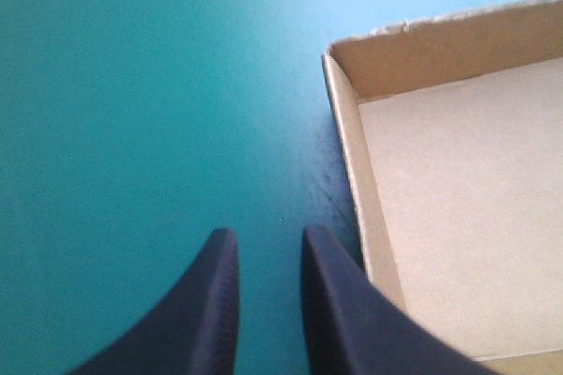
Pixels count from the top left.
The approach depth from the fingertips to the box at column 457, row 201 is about 16.9 cm.
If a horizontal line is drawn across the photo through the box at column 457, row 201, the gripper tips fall below it.
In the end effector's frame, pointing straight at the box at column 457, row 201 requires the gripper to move down.
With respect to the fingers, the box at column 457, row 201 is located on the right.
